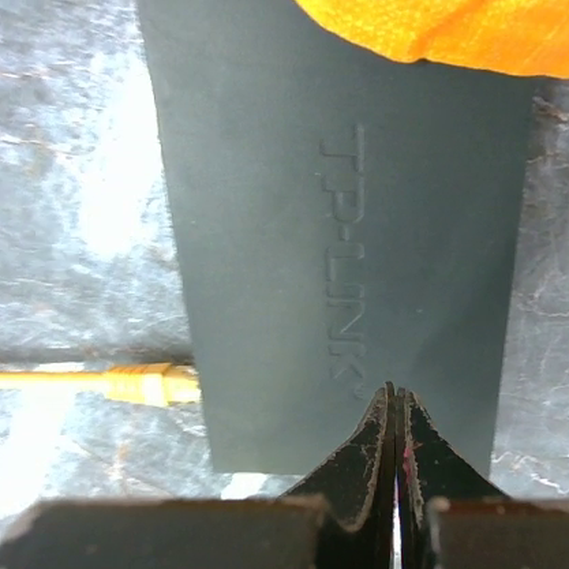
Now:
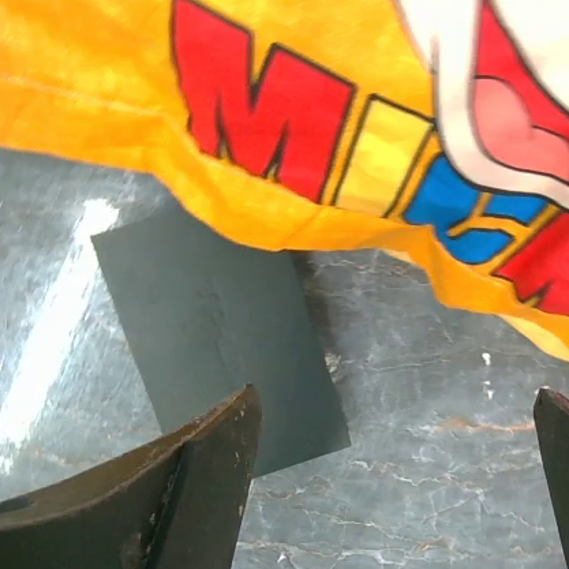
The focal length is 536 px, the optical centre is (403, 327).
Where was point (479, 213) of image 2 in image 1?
out of view
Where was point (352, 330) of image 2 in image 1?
[520, 240]
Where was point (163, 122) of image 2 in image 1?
out of view
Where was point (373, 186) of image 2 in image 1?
out of view
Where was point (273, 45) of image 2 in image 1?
out of view
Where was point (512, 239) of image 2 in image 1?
out of view
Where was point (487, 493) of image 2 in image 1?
out of view
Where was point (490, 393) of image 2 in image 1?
out of view
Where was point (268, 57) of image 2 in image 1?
out of view
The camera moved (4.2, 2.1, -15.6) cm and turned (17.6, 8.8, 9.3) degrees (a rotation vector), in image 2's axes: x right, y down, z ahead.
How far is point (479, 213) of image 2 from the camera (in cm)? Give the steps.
In image 1: out of view, so can't triangulate
Depth by eye ≈ 23.6 cm
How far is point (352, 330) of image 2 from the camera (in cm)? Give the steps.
In image 1: (520, 240)
Lens distortion: small
With the camera's turn undone = (520, 240) rotated by (-17.6, -8.8, -9.3) degrees = (433, 395)
Shift in x = 433 - 352 = 81 px
Pixels from centre = 433 - 403 = 30 px
Depth = (focal length * move right - pixels from centre * move ahead) / shift = (536 * 4.2 - 30 * (-15.6)) / 81 = (2251.2 - (-468)) / 81 = 2719.2 / 81 = 33.6 cm
